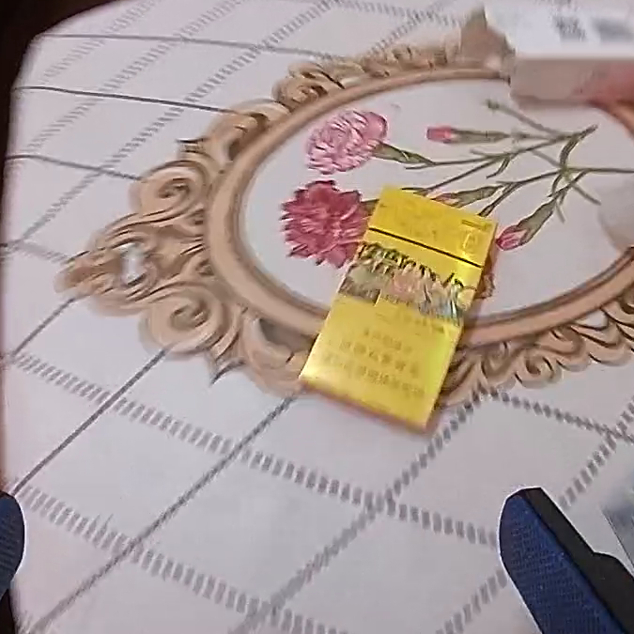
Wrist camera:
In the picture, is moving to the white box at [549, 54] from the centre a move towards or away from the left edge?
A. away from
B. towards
A. away from
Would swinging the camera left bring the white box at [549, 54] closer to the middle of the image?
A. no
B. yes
A. no
